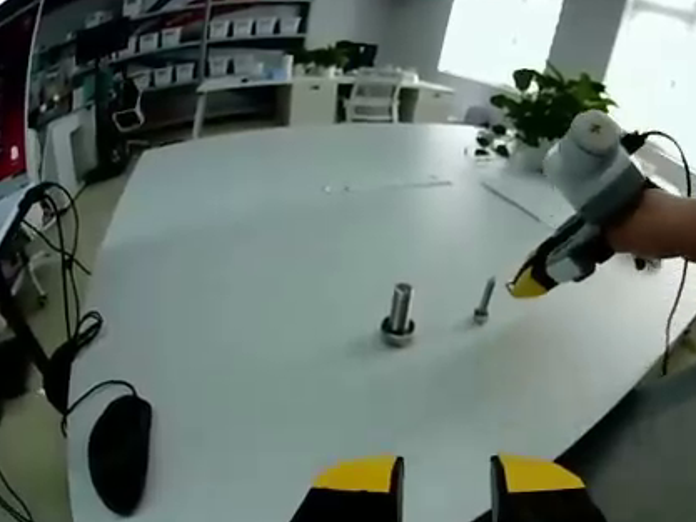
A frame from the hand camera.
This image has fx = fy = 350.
Prompt: i need the depth for the thick bolt
Measure in centimeters. Tell me briefly.
Response: Estimated at 35.0 cm.

Prompt: Find a potted plant. Give the pixel, then the depth in centimeters.
Response: 544,102, 90.4 cm

Prompt: Tell me the distance between the camera and the surface at 464,199. Measure in centimeters. Tell me briefly.
Response: Approximately 70.3 cm.

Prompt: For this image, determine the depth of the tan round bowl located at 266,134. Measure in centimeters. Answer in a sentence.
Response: I'd need a view that shows the tan round bowl, and this one doesn't.

